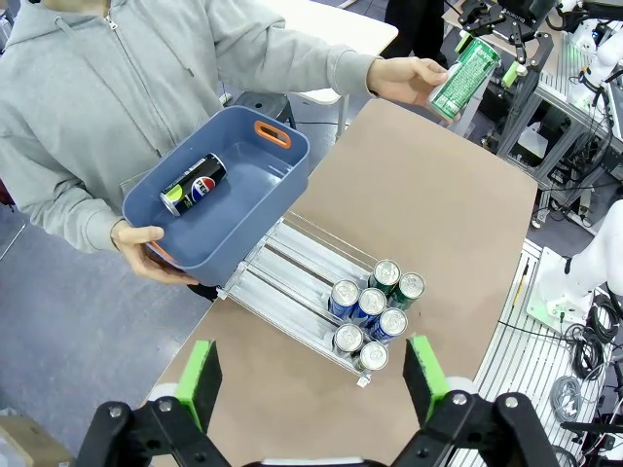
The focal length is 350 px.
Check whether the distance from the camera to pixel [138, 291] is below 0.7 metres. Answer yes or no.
no
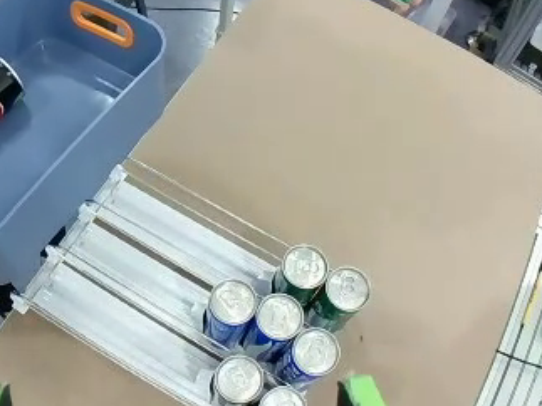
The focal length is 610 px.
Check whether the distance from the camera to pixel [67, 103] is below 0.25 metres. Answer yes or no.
no
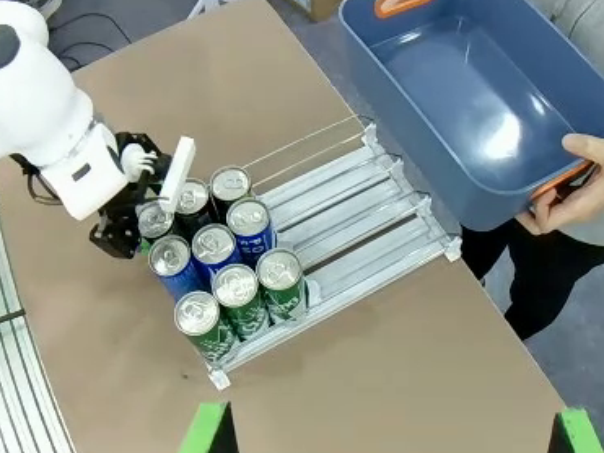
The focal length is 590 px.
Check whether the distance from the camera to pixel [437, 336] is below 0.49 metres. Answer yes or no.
no
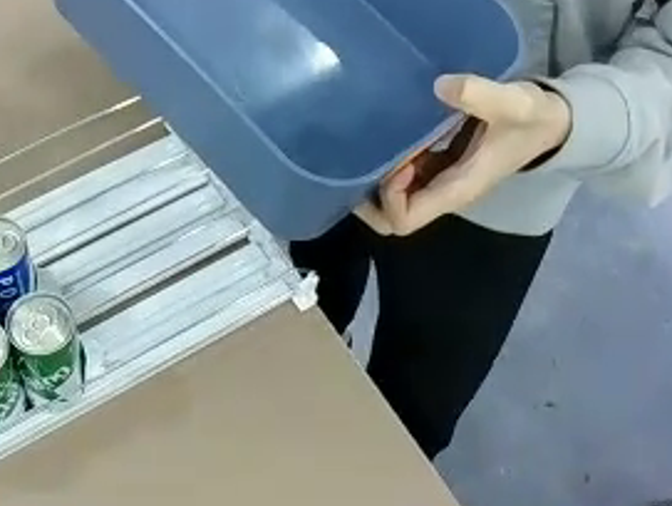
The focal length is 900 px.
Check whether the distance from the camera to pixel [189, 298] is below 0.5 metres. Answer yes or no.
no
